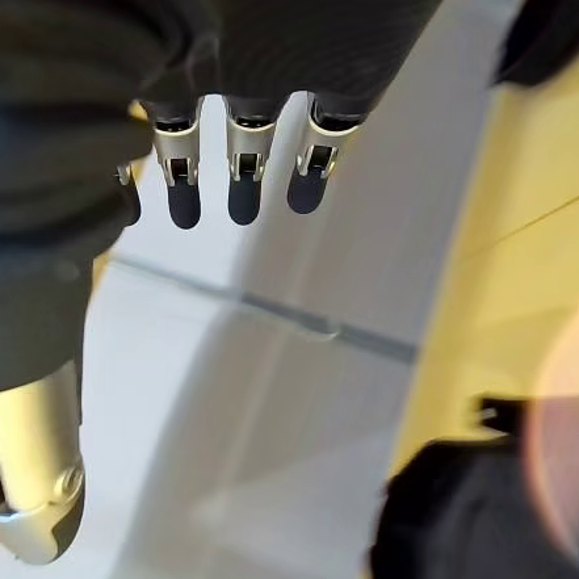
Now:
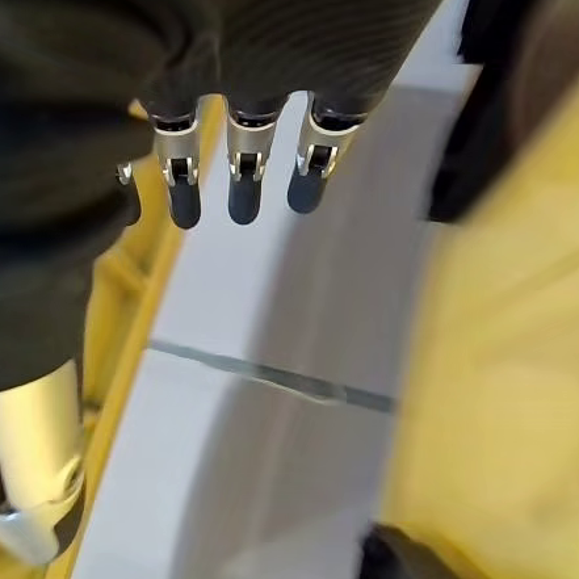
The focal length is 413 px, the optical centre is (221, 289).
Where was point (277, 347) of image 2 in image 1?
[270, 277]
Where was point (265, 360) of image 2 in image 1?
[253, 290]
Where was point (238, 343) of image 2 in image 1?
[221, 269]
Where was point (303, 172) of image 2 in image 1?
on the gripper
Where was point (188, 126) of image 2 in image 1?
on the gripper
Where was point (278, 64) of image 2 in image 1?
on the gripper
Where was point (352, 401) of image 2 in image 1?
[349, 338]
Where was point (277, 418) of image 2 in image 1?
[266, 353]
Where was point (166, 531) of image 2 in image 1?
[139, 467]
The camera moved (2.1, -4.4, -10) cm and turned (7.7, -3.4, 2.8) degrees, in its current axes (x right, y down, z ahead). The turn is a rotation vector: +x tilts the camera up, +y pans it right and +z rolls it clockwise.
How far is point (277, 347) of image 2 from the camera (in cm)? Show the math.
Match in image 1: (270, 277)
Lens distortion: small
With the camera's turn undone = (270, 277) rotated by (-7.7, 3.4, -2.8) degrees = (296, 330)
Disparity in x = 296 - 277 = 19 px
Pixels from centre = 296 - 221 = 75 px
Depth = (focal length * move right - pixels from centre * move ahead) / disparity = (413 * 2.1 - 75 * (-10)) / 19 = (867.3 - (-750)) / 19 = 1617.3 / 19 = 85.1 cm
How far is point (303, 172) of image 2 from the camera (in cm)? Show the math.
Match in image 1: it moves with the camera, so can't triangulate
Depth by eye ~ 15.6 cm
